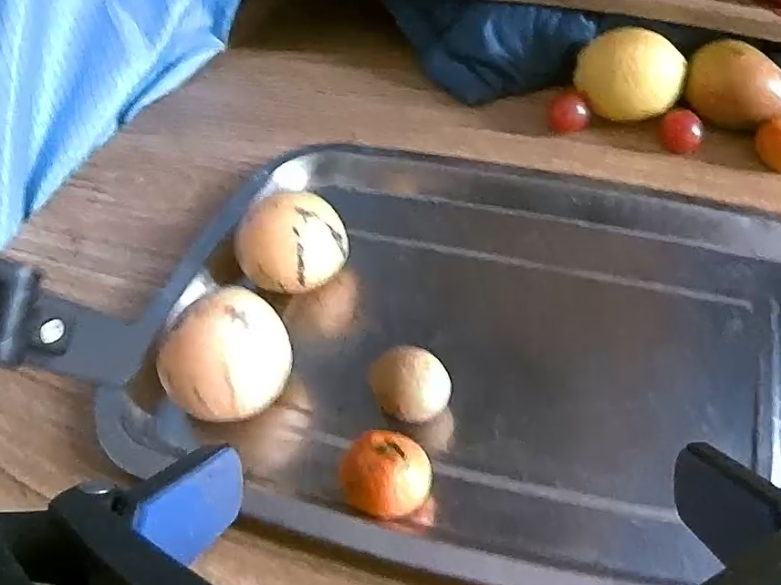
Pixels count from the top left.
(1) Estimate the small orange fruit seen at (386, 474)'s real width, not how big it looks in the image. Give it in cm. A rough figure will do. Reply in plain English.
Solution: To grasp the small orange fruit seen at (386, 474), the gripper must open about 3 cm.
(2) What depth does the camera see the shiny metal tray at in cm? A rough figure will do. Reply in plain English.
Solution: The estimated depth of the shiny metal tray from the camera is 27 cm.
(3) What depth would a depth sensor at the camera report for the lemon in cm? A rough figure will do. Reply in plain English.
Solution: The distance between the lens and the lemon is 35 cm.
(4) Determine the distance from the small orange fruit seen at (386, 474) to the lemon seen at (630, 75). Give it in cm. A rough figure will do. Reply in plain English.
Solution: A string stretched from the small orange fruit seen at (386, 474) to the lemon seen at (630, 75) would measure 25 cm.
